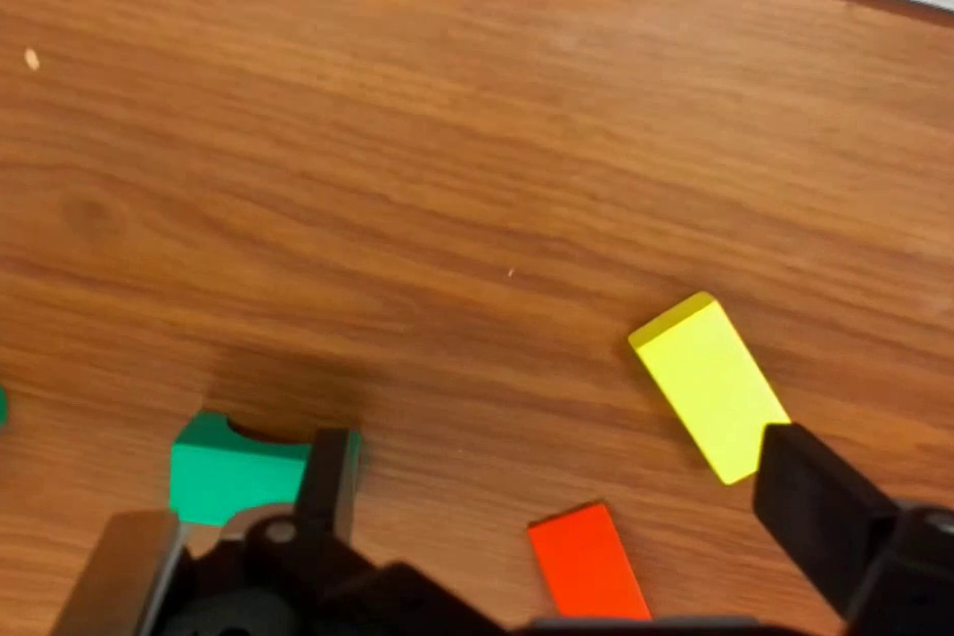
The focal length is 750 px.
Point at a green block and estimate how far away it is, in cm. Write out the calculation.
Pixel: (238, 473)
Endpoints: (221, 524), (244, 436)
Span in the image = √((244 - 221)² + (524 - 436)²) = 91 px
Physical span ≈ 3.1 cm
Distance = focal length × physical span / span in the image = 750 × 3.1 / 91 = 25.5 cm
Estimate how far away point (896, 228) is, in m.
0.250
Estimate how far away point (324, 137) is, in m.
0.244
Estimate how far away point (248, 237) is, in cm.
25.7
